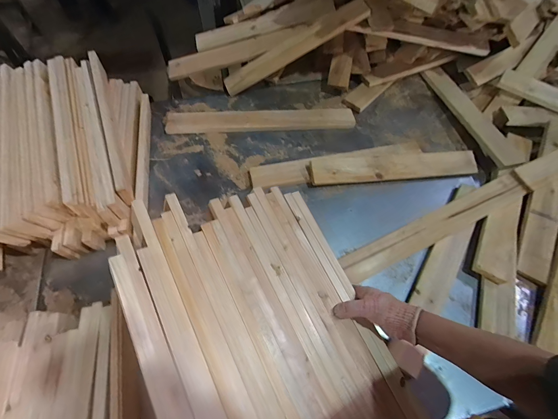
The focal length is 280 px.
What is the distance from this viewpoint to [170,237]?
47.7 cm

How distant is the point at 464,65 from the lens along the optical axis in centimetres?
109.8

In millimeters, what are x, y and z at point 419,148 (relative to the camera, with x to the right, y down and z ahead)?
(450, -195, 893)

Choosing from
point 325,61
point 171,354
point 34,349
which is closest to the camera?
point 171,354

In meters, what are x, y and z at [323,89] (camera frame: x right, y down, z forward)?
(0.162, -0.441, 1.024)

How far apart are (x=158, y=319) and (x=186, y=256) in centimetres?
10.6

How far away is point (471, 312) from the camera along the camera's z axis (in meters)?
0.66

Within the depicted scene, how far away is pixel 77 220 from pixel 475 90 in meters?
1.31

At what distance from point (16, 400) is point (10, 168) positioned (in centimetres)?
46.9

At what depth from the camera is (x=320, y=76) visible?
1.04m

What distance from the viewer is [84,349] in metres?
0.52

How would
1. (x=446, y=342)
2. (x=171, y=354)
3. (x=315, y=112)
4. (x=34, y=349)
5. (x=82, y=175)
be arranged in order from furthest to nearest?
(x=315, y=112) > (x=82, y=175) > (x=34, y=349) > (x=446, y=342) > (x=171, y=354)

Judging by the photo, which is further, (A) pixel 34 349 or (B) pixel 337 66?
(B) pixel 337 66

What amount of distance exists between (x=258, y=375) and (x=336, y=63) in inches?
39.15

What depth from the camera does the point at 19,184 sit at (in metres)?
0.60

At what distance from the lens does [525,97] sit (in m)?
0.95

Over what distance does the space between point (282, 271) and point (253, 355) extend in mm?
149

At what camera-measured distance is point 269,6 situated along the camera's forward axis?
1.09 metres

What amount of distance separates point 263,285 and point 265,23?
3.166 feet

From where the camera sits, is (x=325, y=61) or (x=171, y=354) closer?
(x=171, y=354)

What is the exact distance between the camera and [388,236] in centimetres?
71.1

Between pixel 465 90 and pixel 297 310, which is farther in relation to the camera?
pixel 465 90

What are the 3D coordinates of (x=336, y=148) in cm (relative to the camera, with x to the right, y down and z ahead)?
(18.1, -19.4, 88.7)
